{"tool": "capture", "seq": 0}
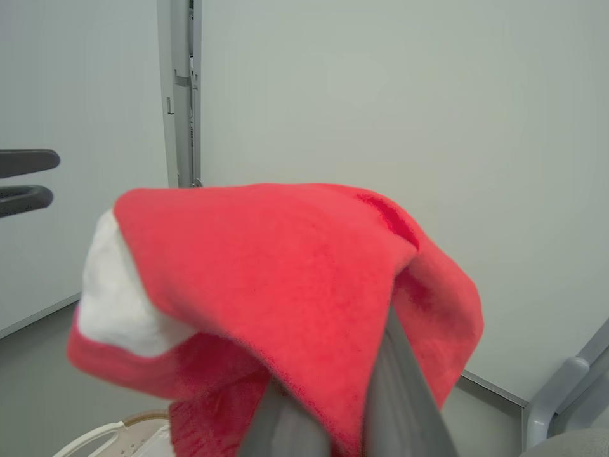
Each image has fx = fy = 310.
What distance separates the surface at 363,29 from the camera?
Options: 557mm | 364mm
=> 557mm
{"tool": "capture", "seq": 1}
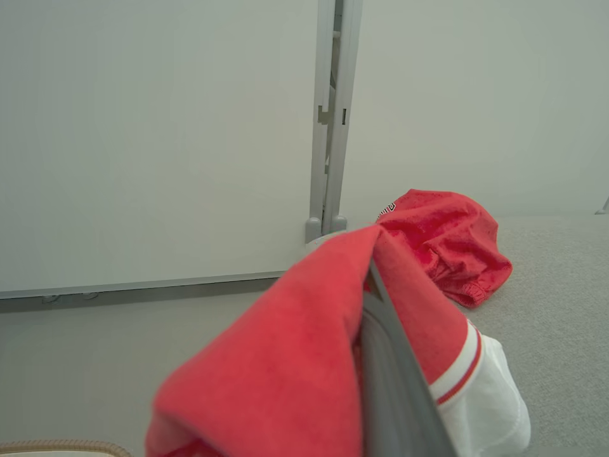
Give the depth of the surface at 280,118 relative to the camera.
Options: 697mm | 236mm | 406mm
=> 697mm
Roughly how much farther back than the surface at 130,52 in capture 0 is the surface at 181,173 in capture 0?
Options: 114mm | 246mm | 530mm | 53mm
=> 246mm
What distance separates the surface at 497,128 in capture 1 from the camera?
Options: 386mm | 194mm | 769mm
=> 769mm
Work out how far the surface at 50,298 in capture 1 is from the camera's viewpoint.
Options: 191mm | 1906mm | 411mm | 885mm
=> 885mm
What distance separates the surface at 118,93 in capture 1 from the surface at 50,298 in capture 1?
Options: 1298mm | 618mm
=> 618mm
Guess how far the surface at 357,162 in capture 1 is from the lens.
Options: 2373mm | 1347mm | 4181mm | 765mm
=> 765mm
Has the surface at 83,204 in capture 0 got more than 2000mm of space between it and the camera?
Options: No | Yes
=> No
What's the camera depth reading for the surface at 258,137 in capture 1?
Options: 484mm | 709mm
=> 709mm
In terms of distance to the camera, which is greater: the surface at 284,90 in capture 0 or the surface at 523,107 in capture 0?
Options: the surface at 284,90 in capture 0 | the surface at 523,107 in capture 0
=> the surface at 284,90 in capture 0
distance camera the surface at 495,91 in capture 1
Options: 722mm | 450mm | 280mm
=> 722mm
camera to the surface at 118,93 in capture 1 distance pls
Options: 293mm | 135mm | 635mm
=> 635mm
